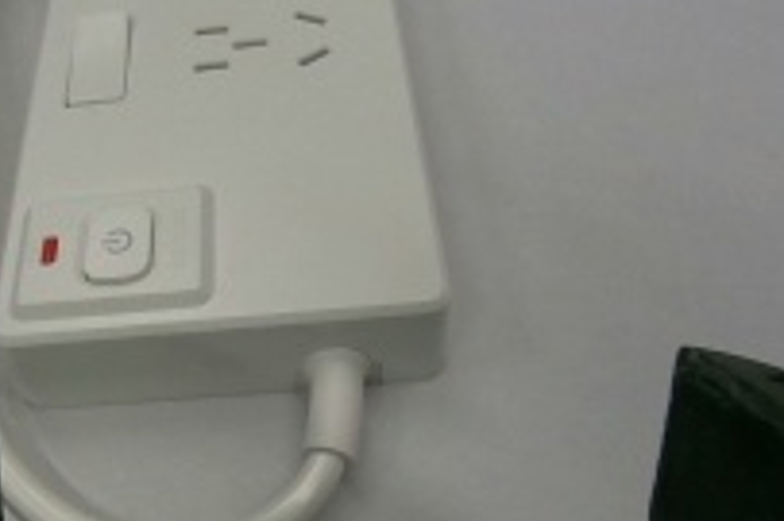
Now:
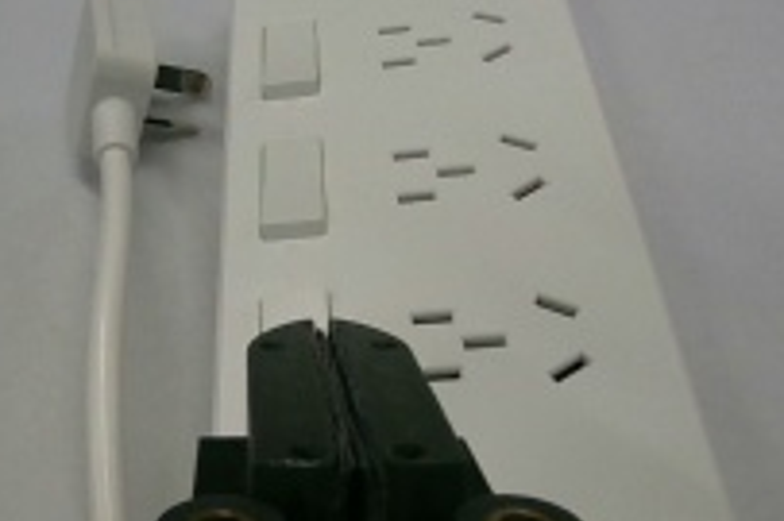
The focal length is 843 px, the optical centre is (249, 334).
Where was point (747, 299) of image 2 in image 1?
[490, 44]
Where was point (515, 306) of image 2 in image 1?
[278, 20]
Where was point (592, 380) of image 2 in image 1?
[330, 63]
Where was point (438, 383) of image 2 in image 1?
[209, 71]
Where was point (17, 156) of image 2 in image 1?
out of view
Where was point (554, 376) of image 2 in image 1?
[301, 62]
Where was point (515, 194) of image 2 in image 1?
out of view
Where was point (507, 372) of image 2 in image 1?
[265, 62]
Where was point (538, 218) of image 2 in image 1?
out of view
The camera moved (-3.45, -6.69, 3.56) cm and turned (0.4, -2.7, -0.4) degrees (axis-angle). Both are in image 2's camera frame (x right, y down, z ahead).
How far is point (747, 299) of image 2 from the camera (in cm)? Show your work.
Match in image 1: (490, 44)
Lens distortion: small
With the camera's turn undone = (490, 44) rotated by (-0.4, 2.7, 0.4) degrees = (535, 48)
Parallax in y = 48 - 299 = -251 px
Pixels from centre = 48 - 334 = -286 px
Depth = (focal length * move down - pixels from centre * move ahead) / parallax = (843 * (-6.69) - (-286) * 3.56) / (-251) = (-5639.67 - (-1018.16)) / (-251) = -4621.51 / (-251) = 18.4 cm
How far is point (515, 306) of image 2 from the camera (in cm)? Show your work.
Match in image 1: (278, 20)
Lens distortion: small
With the camera's turn undone = (278, 20) rotated by (-0.4, 2.7, 0.4) degrees = (320, 26)
Parallax in y = 26 - 306 = -280 px
Pixels from centre = 26 - 334 = -308 px
Depth = (focal length * move down - pixels from centre * move ahead) / parallax = (843 * (-6.69) - (-308) * 3.56) / (-280) = (-5639.67 - (-1096.48)) / (-280) = -4543.19 / (-280) = 16.2 cm
